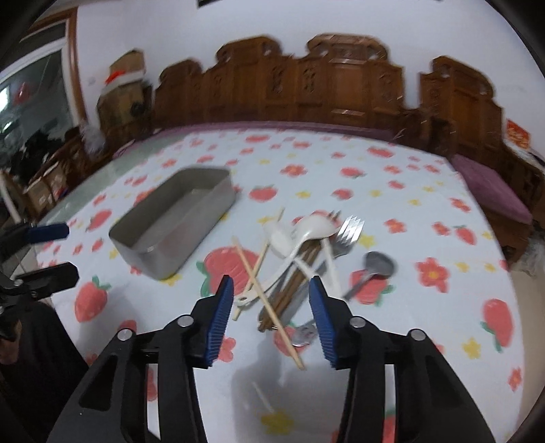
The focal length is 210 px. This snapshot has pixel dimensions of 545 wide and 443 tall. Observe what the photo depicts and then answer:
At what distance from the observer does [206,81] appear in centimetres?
130.5

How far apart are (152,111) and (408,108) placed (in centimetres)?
214.3

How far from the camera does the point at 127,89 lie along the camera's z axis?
1.31 metres

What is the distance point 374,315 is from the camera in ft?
0.61

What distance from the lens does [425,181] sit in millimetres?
384

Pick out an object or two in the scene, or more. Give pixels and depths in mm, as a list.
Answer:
- empty grey metal tray (136, 244): 296 mm
- metal fork (351, 230): 282 mm
- grey metal spoon (378, 264): 224 mm

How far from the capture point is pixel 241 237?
0.959ft

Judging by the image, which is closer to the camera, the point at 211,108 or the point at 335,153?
the point at 335,153

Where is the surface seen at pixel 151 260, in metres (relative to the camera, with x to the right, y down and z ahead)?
(-0.140, 0.035, 0.216)

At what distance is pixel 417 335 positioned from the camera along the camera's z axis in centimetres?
6.1

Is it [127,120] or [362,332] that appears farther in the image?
[127,120]

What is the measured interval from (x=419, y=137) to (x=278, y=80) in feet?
3.28

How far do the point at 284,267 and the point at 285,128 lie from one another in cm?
107.1

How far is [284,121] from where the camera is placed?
1260 millimetres

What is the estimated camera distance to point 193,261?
265mm

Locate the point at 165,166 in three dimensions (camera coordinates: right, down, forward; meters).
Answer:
(-0.314, -0.188, 0.546)

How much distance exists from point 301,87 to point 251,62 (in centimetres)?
42.7

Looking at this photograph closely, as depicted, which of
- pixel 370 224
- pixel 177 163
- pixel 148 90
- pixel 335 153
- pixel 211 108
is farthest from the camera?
pixel 148 90
